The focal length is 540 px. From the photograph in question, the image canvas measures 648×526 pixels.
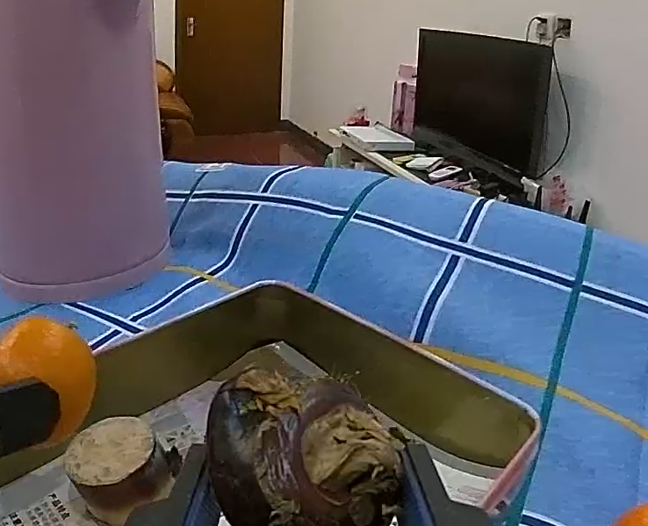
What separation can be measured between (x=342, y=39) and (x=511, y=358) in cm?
331.6

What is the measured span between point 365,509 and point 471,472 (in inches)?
5.18

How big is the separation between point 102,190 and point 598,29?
163.2 centimetres

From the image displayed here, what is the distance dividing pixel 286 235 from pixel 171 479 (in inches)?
8.67

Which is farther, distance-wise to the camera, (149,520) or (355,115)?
(355,115)

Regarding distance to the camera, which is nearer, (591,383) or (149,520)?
(149,520)

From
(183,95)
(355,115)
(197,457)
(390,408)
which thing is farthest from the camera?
(183,95)

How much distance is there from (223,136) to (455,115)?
103.38 inches

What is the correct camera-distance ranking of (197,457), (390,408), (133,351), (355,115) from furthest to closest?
1. (355,115)
2. (390,408)
3. (133,351)
4. (197,457)

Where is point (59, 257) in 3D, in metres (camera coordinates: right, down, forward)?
(-0.171, -0.007, 0.321)

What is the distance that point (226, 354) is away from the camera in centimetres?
26.2

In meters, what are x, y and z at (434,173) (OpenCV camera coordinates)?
(0.396, -0.326, 1.905)

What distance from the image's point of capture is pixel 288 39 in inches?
164.81

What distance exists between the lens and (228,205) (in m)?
0.41

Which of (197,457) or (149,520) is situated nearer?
(149,520)

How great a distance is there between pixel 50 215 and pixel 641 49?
157.2 cm

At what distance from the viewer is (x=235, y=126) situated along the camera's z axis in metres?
4.33

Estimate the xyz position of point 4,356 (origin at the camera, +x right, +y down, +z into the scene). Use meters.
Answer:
(-0.094, 0.025, 0.137)

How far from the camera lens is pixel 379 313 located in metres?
0.31

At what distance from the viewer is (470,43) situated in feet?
5.96

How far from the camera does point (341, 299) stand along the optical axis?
32.5 centimetres

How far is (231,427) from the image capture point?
0.325 feet

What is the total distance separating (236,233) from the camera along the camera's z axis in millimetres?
393
